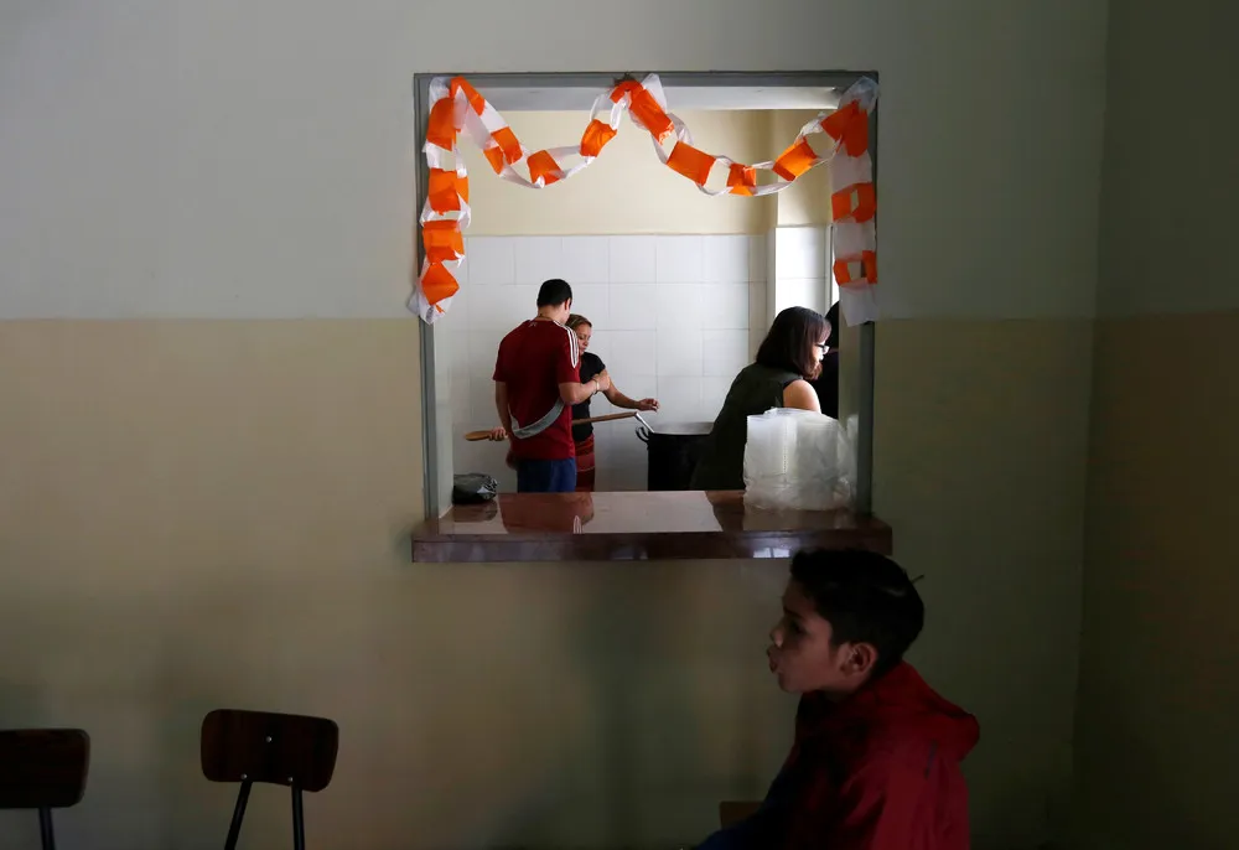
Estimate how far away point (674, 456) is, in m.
3.639
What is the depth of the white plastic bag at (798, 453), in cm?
197.9
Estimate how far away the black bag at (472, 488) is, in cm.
209.4
